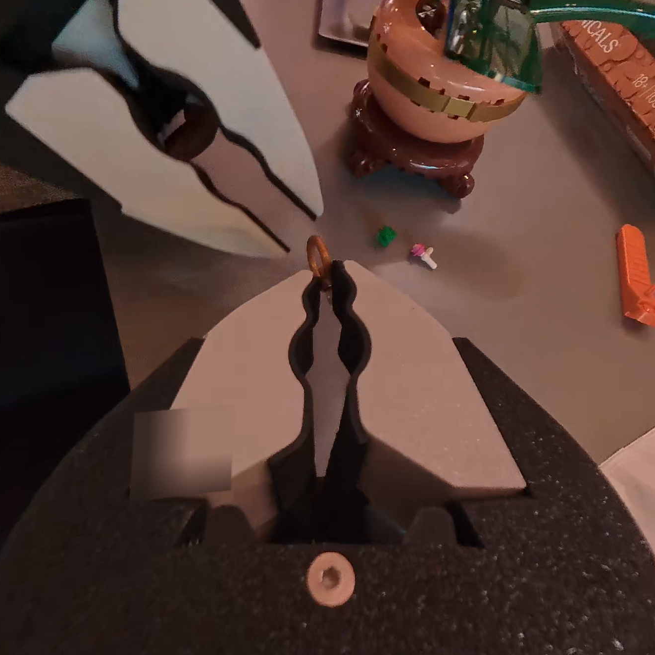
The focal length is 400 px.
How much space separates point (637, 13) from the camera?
0.493 ft

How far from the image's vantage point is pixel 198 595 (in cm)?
5.0

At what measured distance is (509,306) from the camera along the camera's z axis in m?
0.21

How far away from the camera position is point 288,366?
8.7 centimetres

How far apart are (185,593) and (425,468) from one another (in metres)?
0.04

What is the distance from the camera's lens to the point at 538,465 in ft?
0.22

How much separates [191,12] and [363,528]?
0.18 m

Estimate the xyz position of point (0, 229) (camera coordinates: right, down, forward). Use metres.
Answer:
(-0.248, -0.075, 0.303)

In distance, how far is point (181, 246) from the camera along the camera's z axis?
182mm

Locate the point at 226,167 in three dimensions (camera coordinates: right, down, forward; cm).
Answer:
(-5.3, -8.5, 20.6)

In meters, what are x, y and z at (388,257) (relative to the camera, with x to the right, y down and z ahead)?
(0.032, -0.037, 0.205)

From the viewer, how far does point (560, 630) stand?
0.154 ft

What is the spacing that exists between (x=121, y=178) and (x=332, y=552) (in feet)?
0.41

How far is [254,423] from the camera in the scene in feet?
0.24

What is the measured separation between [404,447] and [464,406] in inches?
0.63

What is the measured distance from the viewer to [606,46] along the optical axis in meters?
0.25
